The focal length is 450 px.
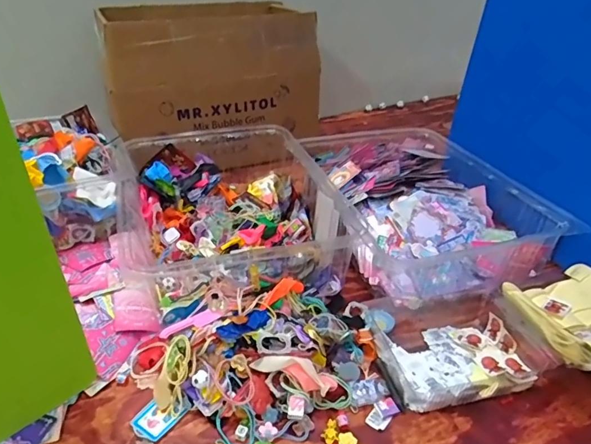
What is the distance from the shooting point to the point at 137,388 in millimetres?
579

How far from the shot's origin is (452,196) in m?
0.862

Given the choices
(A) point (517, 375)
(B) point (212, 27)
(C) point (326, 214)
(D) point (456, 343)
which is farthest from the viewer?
(B) point (212, 27)

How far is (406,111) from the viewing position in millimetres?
1612

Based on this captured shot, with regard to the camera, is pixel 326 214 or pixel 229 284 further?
pixel 326 214

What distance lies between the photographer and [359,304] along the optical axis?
2.311ft

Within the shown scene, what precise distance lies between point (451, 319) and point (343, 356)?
20.9 cm

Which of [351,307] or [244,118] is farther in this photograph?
[244,118]

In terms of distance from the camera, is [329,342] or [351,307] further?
[351,307]

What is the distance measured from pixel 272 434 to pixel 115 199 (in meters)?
0.508

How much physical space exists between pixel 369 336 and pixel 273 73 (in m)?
0.698

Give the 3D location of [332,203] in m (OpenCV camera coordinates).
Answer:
(0.060, -0.030, 0.737)

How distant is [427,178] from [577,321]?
0.392 metres

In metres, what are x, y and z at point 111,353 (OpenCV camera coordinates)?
(-0.252, 0.180, 0.605)

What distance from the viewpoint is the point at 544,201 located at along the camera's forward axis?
0.792m

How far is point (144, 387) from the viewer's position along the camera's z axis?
57.9 centimetres

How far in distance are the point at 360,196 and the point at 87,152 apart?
0.513 metres

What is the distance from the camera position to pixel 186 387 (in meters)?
0.545

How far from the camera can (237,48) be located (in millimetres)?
1009

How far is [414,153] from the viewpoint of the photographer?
0.990 m

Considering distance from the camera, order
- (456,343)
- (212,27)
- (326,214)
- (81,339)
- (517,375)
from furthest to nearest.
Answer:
1. (212,27)
2. (326,214)
3. (456,343)
4. (517,375)
5. (81,339)

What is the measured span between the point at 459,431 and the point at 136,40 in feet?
2.949

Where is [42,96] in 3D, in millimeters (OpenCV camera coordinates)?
(-601, -298, 1063)
